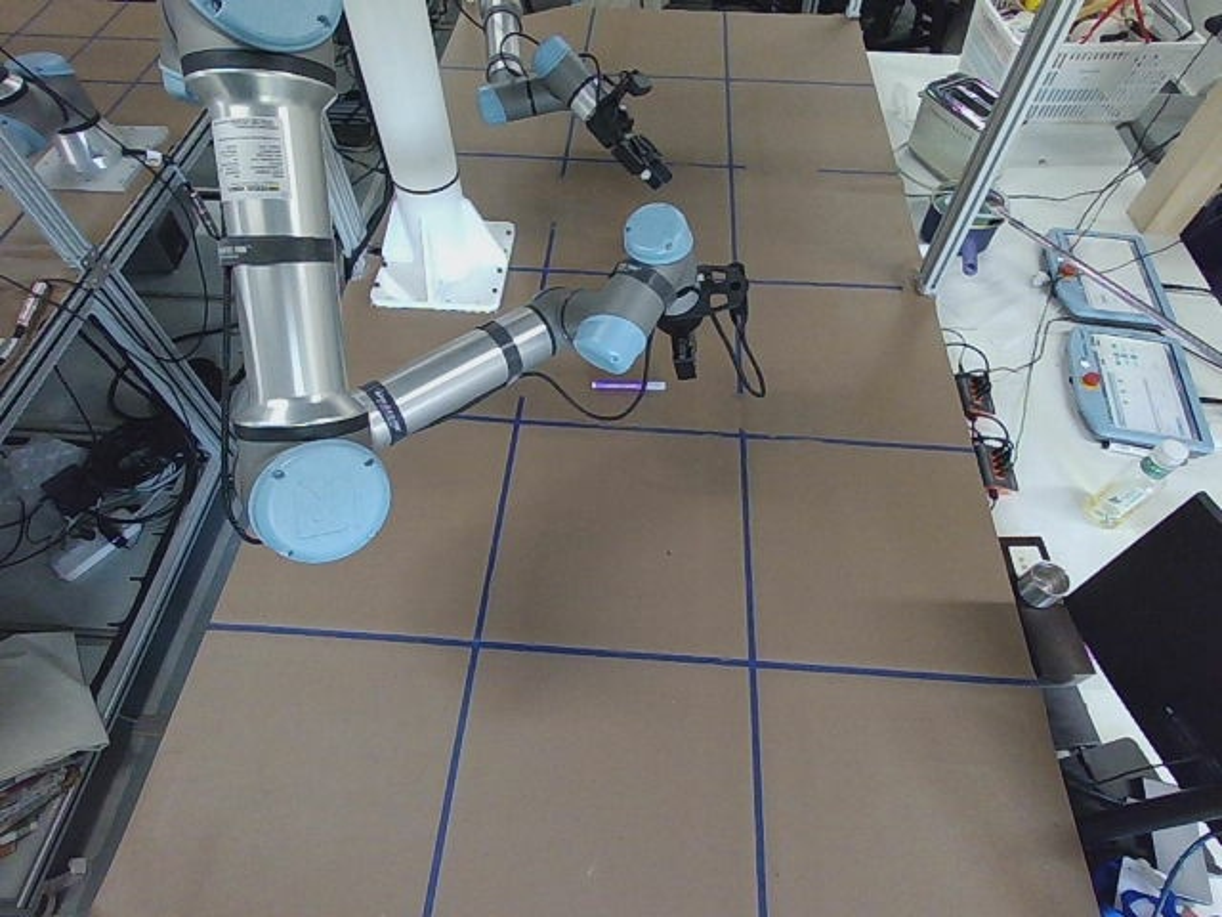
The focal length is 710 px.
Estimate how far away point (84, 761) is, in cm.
161.0
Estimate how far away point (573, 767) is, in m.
0.930
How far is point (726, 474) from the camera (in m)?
1.190
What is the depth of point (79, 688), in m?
1.666
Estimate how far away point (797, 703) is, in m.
0.977
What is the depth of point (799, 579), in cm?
108.3
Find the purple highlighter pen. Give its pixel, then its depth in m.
(615, 386), 1.292 m
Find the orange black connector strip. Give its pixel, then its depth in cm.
(997, 459), 128.1 cm
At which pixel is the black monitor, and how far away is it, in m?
(1150, 621), 0.858 m
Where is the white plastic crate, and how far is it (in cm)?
(1112, 54), 183.0 cm
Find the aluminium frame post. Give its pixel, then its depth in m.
(1045, 44), 1.029 m
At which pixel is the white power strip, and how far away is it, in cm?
(67, 564), 186.8 cm
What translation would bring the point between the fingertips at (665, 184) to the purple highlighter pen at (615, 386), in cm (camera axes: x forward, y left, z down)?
-5.4, 9.5, 39.1
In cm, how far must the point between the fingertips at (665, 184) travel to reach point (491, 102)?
38.2
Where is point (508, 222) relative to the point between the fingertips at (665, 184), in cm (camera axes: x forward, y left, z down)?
21.0, 32.9, 0.6
